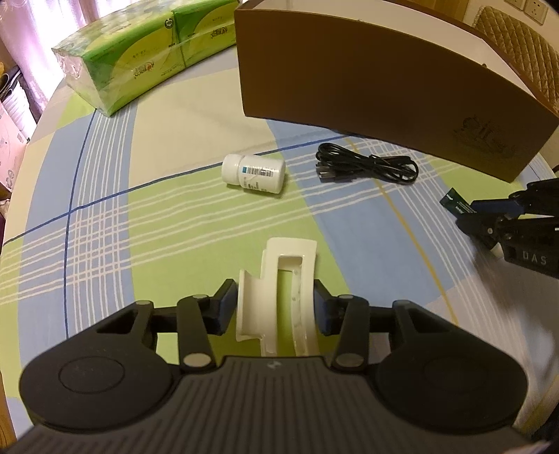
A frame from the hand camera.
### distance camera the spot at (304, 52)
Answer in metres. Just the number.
0.180

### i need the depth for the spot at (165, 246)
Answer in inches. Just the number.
7.3

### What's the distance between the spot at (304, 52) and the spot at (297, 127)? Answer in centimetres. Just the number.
8.3

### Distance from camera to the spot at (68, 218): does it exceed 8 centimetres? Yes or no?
yes

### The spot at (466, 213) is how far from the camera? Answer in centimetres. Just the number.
18.3

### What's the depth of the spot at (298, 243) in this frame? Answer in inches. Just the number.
6.3

